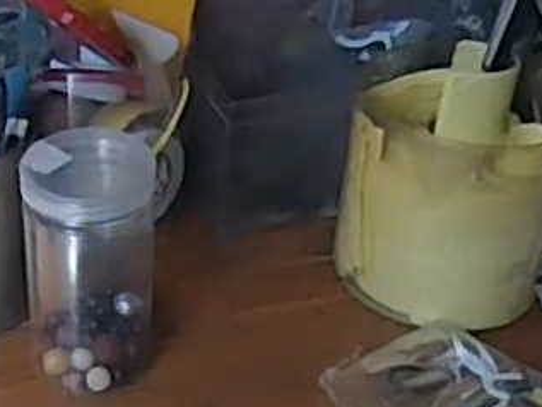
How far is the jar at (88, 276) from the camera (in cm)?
51.0
